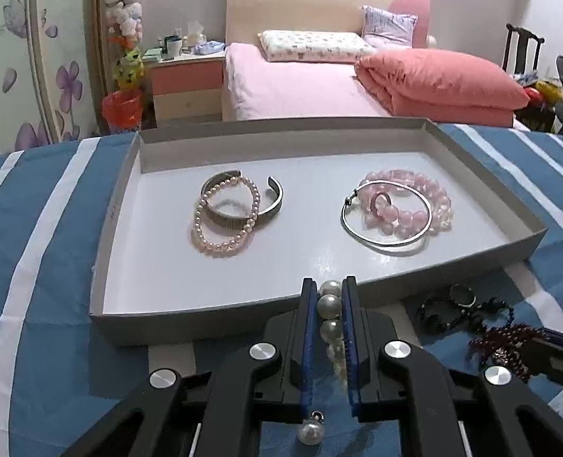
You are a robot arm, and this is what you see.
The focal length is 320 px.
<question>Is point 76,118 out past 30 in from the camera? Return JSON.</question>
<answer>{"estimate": true}</answer>
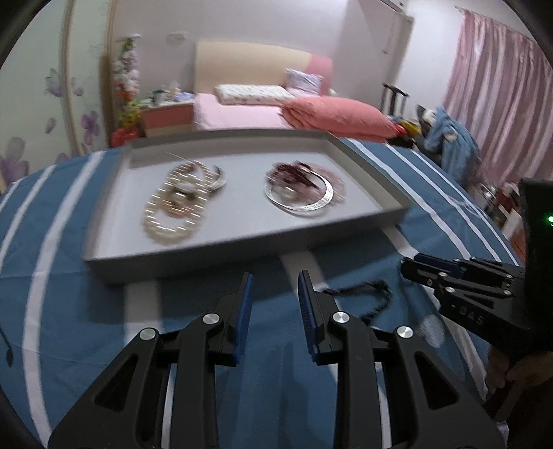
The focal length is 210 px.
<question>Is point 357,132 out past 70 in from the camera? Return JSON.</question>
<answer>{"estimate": false}</answer>
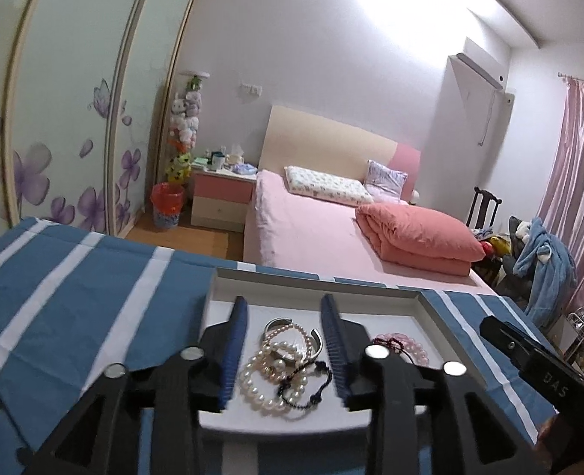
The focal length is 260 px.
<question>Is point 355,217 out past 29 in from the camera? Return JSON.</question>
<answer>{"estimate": true}</answer>
